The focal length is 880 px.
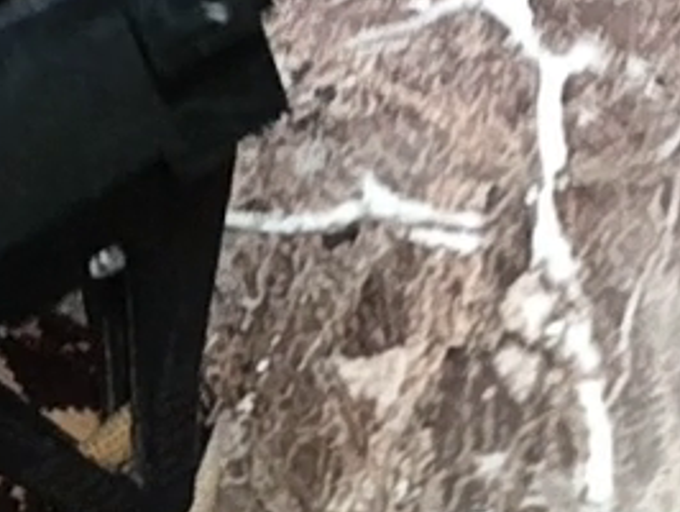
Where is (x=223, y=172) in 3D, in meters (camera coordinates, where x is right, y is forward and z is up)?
(-0.017, 0.126, 0.012)

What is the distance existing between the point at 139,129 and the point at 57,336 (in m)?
0.09

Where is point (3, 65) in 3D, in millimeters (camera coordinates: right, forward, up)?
(-31, 75, 18)

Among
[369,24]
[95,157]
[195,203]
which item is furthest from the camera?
[369,24]

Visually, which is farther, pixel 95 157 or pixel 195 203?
pixel 195 203

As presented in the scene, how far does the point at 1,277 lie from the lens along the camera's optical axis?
0.346 ft

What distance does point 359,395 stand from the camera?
0.18 metres

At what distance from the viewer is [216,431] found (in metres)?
0.18

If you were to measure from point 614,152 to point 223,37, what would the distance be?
128 mm

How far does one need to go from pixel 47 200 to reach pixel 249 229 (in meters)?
0.12

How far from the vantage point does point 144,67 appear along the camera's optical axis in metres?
0.09

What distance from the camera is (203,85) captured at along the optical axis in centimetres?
9.6

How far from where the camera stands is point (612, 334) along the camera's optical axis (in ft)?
0.58

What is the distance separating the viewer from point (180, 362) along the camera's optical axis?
0.455 ft

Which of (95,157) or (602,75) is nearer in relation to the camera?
(95,157)

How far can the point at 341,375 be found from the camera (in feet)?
0.59

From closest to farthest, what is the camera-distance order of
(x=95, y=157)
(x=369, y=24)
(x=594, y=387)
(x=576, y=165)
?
(x=95, y=157) < (x=594, y=387) < (x=576, y=165) < (x=369, y=24)

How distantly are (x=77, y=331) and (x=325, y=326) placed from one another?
0.05 m

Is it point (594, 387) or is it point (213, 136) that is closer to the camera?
point (213, 136)

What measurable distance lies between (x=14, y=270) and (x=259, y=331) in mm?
86

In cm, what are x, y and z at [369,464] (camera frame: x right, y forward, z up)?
(0.7, 17.2, -4.1)

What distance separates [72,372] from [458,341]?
0.08 meters

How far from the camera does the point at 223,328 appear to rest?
0.623ft
